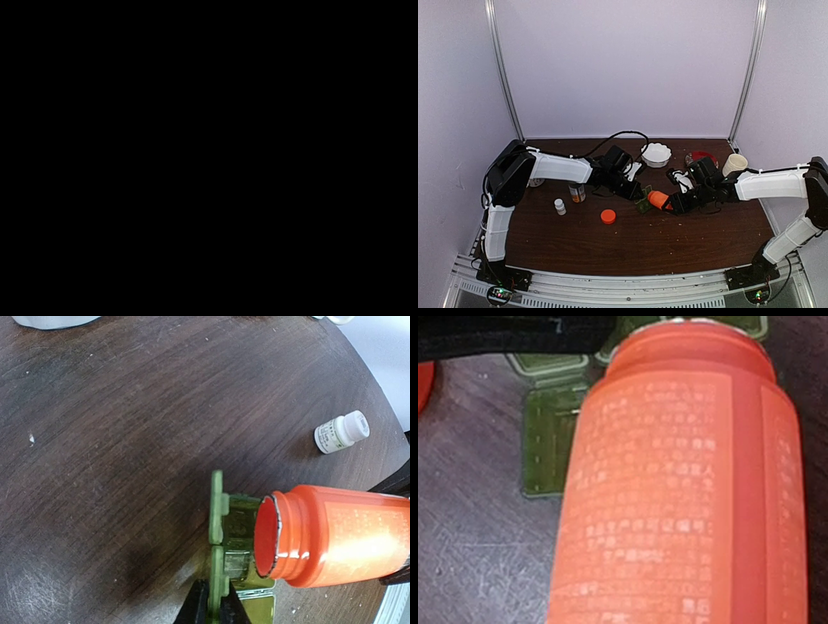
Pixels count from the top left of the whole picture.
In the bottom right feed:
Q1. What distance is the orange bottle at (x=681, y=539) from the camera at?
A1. 3.0 inches, roughly.

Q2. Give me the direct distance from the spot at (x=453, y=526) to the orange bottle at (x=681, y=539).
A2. 6.0 inches

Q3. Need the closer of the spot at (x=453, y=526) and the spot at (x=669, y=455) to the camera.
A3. The spot at (x=669, y=455) is the nearer one.

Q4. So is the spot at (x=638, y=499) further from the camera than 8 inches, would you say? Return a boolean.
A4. False

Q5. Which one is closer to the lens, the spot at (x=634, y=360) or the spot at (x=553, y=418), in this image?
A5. The nearer one is the spot at (x=634, y=360).

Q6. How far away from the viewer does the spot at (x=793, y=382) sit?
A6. The spot at (x=793, y=382) sits about 6.1 inches away.

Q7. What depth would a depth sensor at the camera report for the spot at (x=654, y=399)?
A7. I'd estimate 3.6 inches.

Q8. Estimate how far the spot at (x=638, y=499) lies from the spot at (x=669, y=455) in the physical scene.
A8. That's roughly 0.4 inches.

